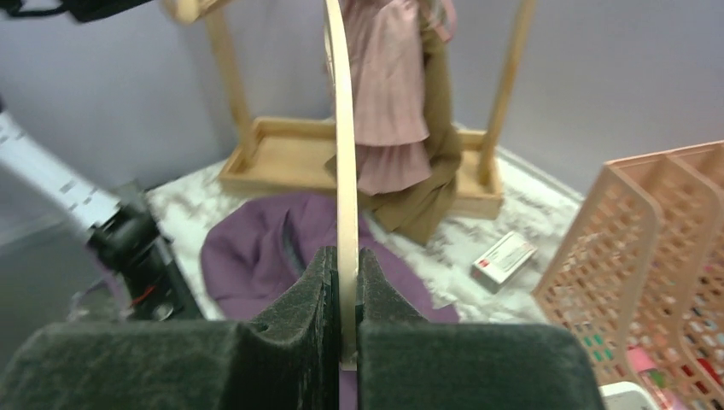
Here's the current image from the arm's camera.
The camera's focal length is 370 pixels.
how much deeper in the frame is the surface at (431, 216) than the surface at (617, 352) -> roughly 9 inches
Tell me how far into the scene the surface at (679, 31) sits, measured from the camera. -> roughly 21 inches
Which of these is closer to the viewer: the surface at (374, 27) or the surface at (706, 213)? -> the surface at (706, 213)
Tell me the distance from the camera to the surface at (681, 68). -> roughly 22 inches
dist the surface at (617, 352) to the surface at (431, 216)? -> roughly 13 inches
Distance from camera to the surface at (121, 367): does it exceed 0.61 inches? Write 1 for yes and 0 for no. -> 1
